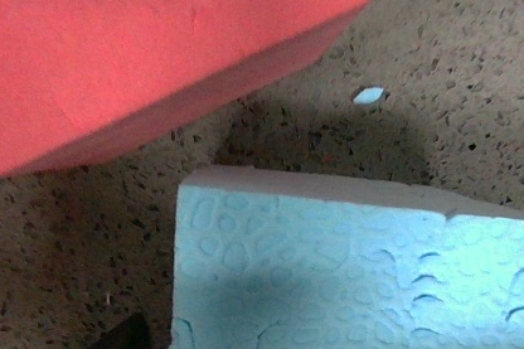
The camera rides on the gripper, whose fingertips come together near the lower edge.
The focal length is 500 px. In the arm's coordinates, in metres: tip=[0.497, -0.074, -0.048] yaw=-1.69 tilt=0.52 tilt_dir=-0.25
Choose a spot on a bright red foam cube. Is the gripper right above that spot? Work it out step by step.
Bright red foam cube: pixel (68, 47)
Spot straight below the gripper: (349, 333)
Offset right in the picture ~ -0.044 m
Offset up in the picture ~ 0.043 m
Picture right, in the arm's axes = (cos(yaw), sin(yaw)) = (cos(-1.69), sin(-1.69)) = (-0.119, -0.993)
Picture up, in the arm's axes = (-sin(yaw), cos(yaw)) = (0.993, -0.119)
Move = offset right * picture right + offset up * picture up = -0.044 * (-0.119, -0.993) + 0.043 * (0.993, -0.119) = (0.048, 0.039) m
Goal = tip + move = (0.497, -0.074) + (0.048, 0.039) = (0.545, -0.035) m
Length of the move = sqrt(0.048**2 + 0.039**2) = 0.062 m
Lined up (within 0.02 m)? 0.062 >= 0.02, so no
